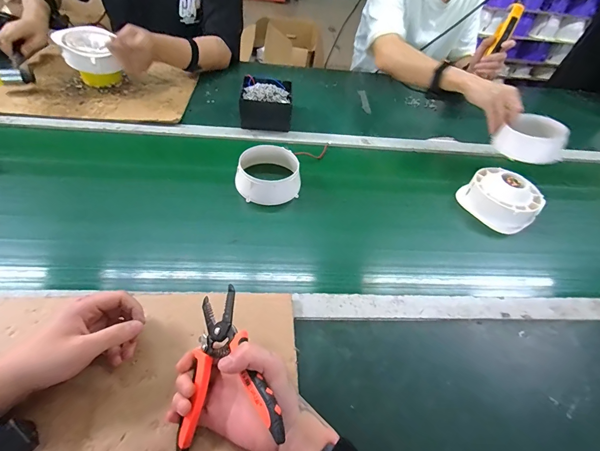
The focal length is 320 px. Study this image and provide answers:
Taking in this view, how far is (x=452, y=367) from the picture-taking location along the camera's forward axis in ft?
1.368

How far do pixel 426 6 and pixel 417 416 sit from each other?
1010 millimetres

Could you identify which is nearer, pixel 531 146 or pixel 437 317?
pixel 437 317

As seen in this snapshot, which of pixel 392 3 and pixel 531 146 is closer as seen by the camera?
pixel 531 146

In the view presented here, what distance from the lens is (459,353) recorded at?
1.410ft

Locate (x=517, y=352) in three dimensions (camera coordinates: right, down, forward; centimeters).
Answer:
(29.7, 17.3, 44.0)

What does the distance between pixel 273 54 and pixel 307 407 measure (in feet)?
5.370

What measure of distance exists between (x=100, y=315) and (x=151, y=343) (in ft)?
0.225

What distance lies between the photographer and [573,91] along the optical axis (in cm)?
112.0

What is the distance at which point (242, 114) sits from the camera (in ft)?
2.414

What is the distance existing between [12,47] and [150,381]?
3.031ft

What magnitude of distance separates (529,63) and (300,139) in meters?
1.538

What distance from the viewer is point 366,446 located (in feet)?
1.135

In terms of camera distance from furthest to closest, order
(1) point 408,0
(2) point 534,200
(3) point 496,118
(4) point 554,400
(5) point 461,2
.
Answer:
(5) point 461,2 > (1) point 408,0 > (3) point 496,118 > (2) point 534,200 > (4) point 554,400

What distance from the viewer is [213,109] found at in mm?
843

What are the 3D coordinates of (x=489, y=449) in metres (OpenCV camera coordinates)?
(0.211, 0.249, 0.358)

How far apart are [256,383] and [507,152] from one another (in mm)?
691

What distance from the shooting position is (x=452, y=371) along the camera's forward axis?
1.355ft

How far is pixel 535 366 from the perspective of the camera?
430mm

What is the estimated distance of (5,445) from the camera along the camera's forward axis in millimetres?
293

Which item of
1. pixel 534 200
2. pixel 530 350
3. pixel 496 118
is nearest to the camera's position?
pixel 530 350

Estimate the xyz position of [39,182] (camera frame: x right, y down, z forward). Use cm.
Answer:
(-46.4, -7.6, 57.3)

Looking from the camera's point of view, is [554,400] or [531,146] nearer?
[554,400]
